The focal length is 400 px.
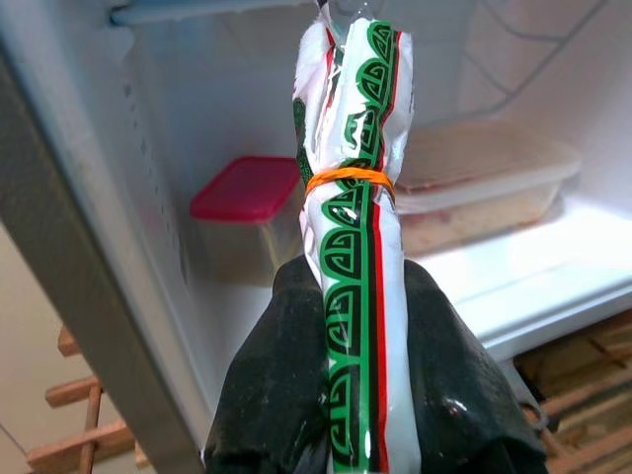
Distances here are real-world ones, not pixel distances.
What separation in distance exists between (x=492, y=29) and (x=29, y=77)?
1.250ft

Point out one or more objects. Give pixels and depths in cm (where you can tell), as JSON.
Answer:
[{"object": "white packet", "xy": [355, 248], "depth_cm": 6.7}, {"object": "orange rubber band", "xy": [348, 174]}]

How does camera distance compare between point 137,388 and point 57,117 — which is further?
point 137,388

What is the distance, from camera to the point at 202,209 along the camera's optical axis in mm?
279

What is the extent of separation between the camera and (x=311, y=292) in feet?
0.228

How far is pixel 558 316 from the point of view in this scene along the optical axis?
0.891ft

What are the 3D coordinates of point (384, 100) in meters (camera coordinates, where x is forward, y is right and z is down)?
(0.090, 0.015, -0.031)

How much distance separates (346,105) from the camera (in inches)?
3.51

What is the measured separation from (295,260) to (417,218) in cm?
21.3

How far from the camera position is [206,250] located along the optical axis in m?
0.284

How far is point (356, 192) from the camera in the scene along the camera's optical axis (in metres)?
0.076

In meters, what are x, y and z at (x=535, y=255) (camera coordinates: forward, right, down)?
(0.317, 0.173, 0.015)

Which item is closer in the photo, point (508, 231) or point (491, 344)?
point (491, 344)

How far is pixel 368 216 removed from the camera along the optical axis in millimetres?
71

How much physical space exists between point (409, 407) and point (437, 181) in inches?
10.93

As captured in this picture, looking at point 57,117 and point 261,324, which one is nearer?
point 261,324

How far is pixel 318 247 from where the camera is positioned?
7.1 cm

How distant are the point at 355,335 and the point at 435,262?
268 millimetres
